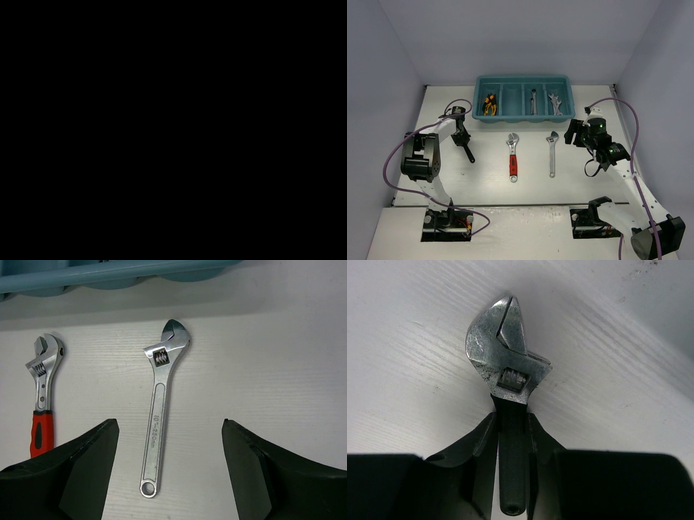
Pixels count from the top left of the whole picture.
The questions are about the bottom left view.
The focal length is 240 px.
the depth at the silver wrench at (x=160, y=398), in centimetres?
The silver wrench at (x=160, y=398) sits about 33.0 centimetres away.
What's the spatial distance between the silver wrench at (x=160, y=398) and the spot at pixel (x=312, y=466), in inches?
Approximately 10.3 inches.
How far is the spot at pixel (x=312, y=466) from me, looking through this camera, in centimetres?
Maybe 7.5 centimetres.
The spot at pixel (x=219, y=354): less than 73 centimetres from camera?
yes
